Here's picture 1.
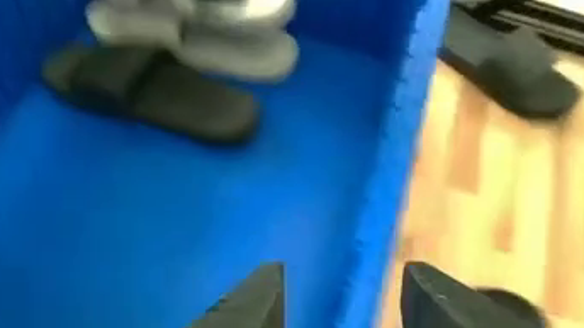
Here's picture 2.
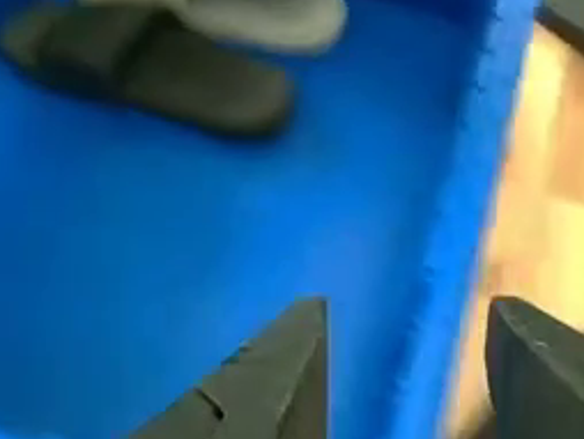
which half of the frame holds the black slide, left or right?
left
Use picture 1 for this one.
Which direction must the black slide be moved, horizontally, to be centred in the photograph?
right
